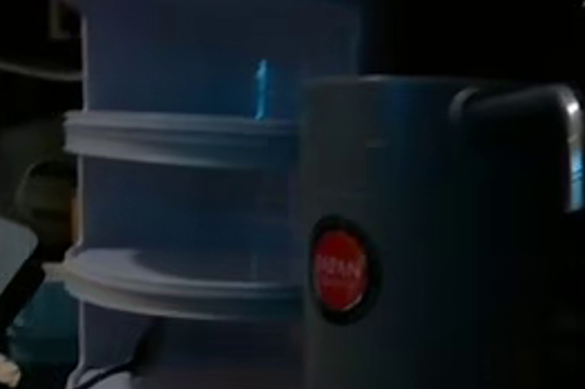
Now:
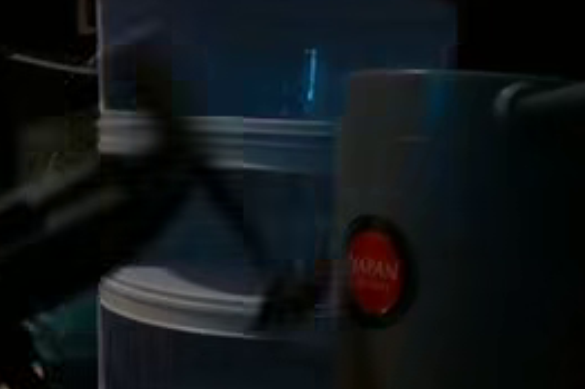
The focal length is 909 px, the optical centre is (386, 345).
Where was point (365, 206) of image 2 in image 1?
[329, 207]
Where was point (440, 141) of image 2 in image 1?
[403, 144]
